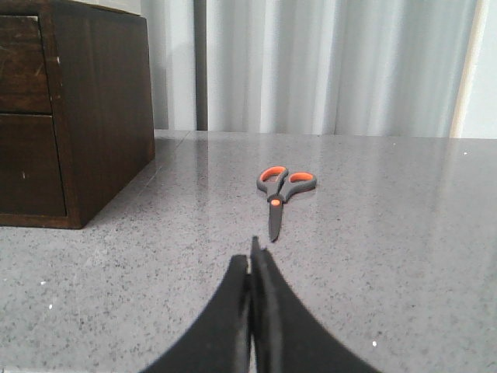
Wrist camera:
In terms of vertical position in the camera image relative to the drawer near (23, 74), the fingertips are further down.
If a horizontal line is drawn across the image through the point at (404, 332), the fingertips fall above it.
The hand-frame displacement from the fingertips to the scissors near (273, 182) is 32 mm to the right, 118 mm down and 388 mm forward.
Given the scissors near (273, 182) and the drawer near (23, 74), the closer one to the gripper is the drawer.
